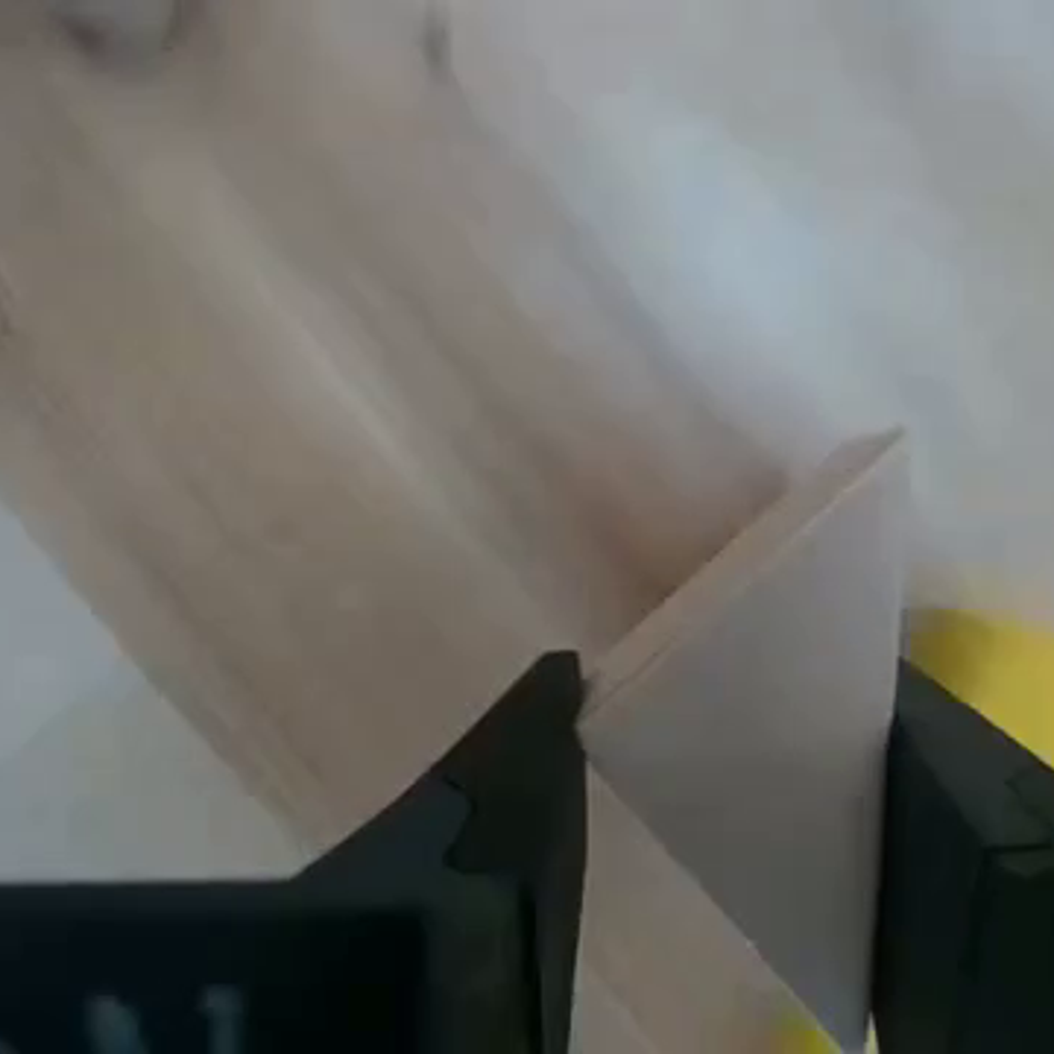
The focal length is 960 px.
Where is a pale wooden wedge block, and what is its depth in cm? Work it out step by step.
Pixel: (742, 692)
Endpoints: (587, 714), (884, 740)
Size in pixels = √((884 - 587)² + (740 - 714)²) = 298 px
True size ≈ 2.6 cm
Distance = focal length × true size / size in pixels = 960 × 2.6 / 298 = 8.4 cm
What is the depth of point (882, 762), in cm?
8.1
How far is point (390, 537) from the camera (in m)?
0.125
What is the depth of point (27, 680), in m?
0.124
